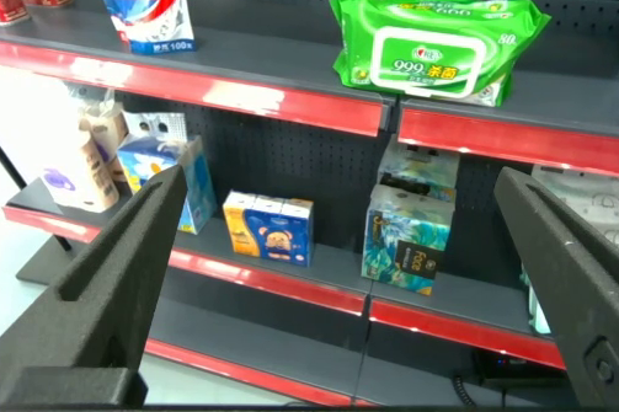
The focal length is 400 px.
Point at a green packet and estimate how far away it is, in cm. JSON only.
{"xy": [435, 44], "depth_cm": 42.2}
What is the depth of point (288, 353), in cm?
99.4
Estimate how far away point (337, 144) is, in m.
0.865
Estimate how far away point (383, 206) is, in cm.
63.4
